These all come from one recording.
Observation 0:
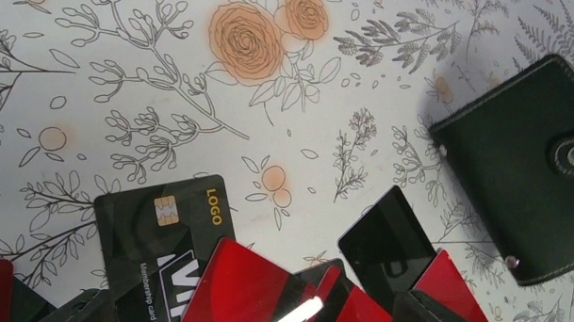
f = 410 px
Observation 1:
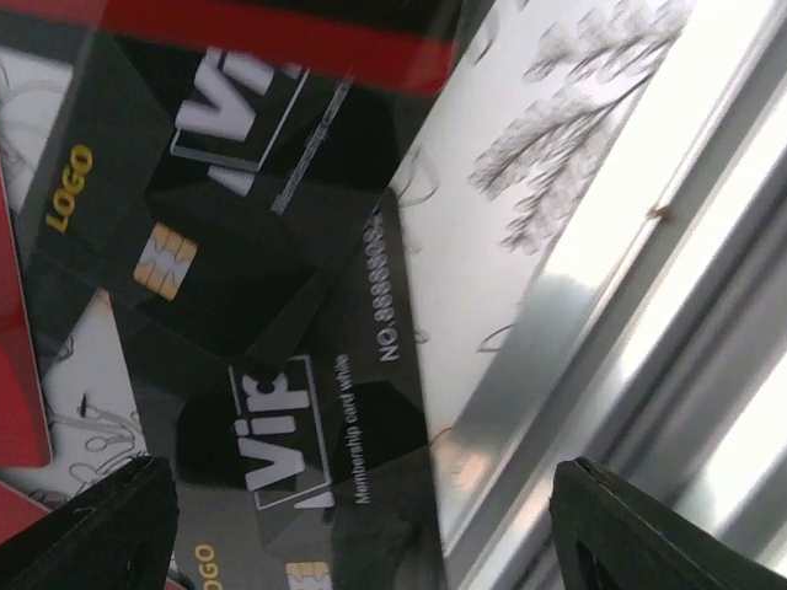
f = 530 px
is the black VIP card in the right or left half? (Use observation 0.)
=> left
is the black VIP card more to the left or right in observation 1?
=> left
